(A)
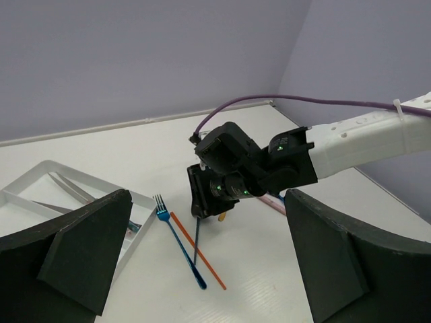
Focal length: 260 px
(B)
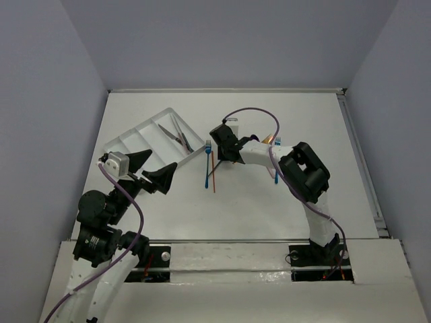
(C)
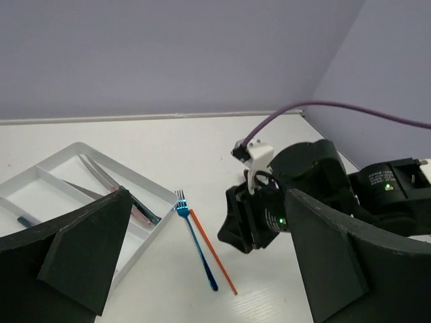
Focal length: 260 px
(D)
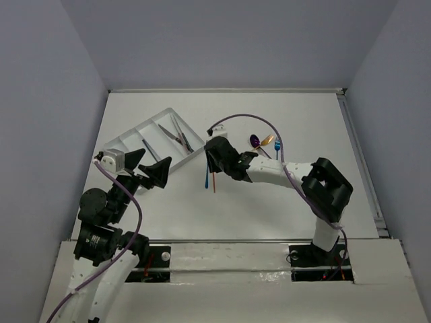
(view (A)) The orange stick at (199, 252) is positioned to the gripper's left.
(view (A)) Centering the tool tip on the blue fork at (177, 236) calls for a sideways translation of 3 in left.
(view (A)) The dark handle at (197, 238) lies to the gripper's left.
